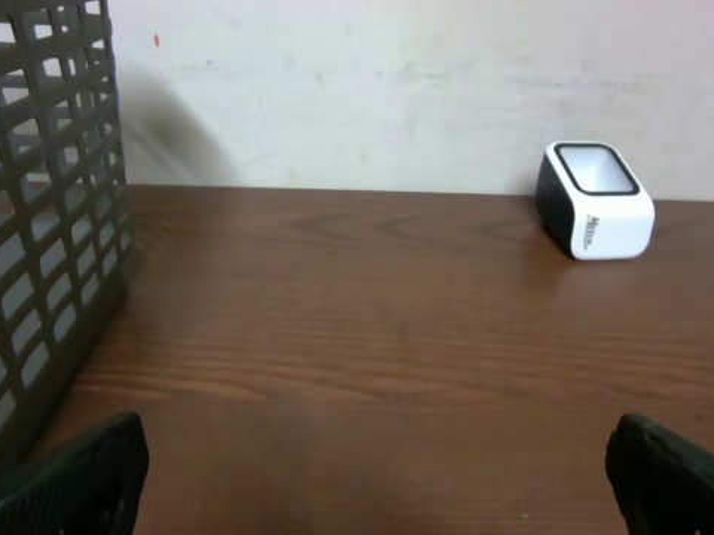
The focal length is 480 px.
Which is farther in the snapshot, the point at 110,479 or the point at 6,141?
the point at 6,141

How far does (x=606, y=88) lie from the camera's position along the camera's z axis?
552mm

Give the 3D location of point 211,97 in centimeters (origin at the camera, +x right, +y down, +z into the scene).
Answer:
(-16.5, -19.5, 56.0)

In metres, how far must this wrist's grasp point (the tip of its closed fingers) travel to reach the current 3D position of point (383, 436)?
0.21

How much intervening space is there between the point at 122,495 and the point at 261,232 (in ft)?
1.43

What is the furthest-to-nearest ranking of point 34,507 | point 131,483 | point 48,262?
point 48,262
point 131,483
point 34,507

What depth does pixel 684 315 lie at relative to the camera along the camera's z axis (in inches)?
16.05

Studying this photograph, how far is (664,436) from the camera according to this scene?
0.08 metres

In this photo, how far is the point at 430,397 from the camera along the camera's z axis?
32.5 centimetres

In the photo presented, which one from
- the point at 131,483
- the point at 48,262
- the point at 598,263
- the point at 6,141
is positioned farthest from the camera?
the point at 598,263

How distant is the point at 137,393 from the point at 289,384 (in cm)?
9.9

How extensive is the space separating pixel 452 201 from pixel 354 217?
0.13m

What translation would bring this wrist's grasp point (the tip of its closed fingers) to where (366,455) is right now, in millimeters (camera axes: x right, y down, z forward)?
(3, 77, 190)

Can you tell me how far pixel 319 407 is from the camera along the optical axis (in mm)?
316

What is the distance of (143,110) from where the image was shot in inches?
22.31

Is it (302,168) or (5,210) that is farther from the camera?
(302,168)

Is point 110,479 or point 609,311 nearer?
point 110,479

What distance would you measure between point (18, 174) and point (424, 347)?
0.27 metres

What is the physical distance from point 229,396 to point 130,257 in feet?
0.70

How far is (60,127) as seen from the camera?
291 millimetres

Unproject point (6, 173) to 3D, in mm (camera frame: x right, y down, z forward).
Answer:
(-161, -44, 228)

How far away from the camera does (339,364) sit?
0.35m

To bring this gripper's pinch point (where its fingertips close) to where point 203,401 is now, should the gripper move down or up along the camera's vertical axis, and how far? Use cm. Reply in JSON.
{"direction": "down", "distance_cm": 5.4}

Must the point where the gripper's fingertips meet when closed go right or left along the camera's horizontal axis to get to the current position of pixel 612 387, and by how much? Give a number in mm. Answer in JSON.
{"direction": "right", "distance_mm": 178}

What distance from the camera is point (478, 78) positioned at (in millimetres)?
548

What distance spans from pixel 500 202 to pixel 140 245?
0.41m

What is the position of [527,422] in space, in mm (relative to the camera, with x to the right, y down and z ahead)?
(110, 101, 307)
